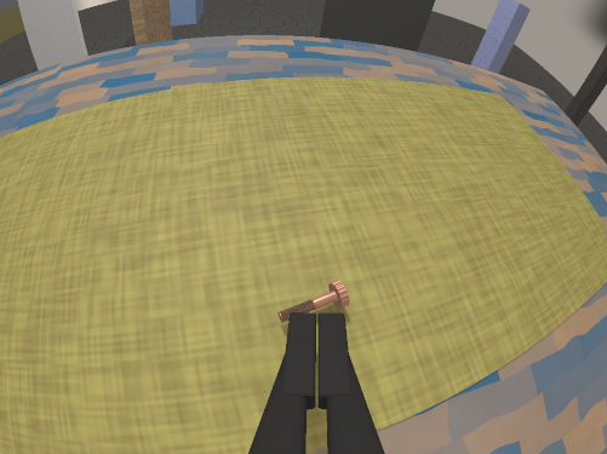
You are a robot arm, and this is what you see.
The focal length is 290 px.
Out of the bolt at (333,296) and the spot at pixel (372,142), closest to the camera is the bolt at (333,296).
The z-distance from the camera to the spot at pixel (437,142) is 0.205 m.
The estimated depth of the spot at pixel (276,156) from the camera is 0.175 m.
